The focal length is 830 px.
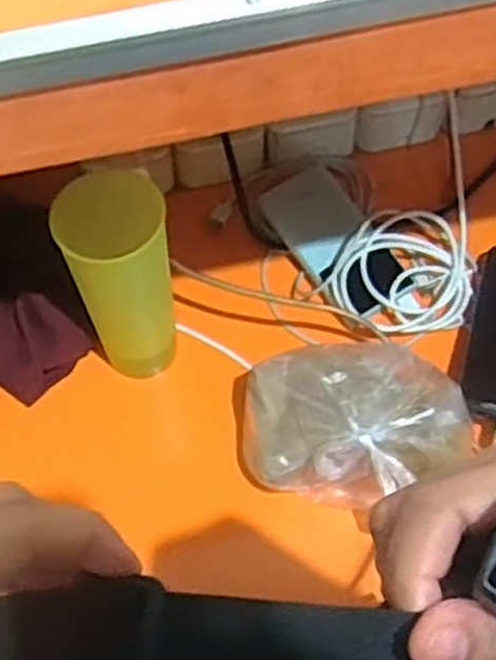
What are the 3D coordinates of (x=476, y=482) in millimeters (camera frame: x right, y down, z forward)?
(61, 41, 222)

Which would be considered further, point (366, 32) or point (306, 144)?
point (306, 144)

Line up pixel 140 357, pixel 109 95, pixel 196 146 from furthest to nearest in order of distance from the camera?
pixel 196 146 > pixel 140 357 > pixel 109 95

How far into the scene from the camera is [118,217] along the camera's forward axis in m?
0.550

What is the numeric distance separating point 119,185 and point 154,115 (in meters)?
0.172

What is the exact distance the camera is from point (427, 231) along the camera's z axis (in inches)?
28.78

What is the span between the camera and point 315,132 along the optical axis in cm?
78.6

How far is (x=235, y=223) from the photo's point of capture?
752mm

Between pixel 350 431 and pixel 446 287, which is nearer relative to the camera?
pixel 350 431

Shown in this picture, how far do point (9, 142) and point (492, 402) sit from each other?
40.1cm

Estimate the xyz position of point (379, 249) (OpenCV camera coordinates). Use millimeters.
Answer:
(107, -63, 706)

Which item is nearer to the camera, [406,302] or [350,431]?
[350,431]

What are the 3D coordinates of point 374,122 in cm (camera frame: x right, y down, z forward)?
(11.2, -18.0, 78.5)

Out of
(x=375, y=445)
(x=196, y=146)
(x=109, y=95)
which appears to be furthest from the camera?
(x=196, y=146)

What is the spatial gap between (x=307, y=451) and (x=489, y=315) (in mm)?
211

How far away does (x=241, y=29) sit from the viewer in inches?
14.78

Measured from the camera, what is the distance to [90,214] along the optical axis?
549 mm

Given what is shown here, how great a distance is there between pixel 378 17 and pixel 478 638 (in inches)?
11.02

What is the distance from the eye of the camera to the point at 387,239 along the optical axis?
0.710 meters

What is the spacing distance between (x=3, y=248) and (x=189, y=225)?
0.164 m

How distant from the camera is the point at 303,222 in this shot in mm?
728

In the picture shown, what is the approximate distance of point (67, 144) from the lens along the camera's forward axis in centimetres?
39.4

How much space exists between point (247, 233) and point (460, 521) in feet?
1.814
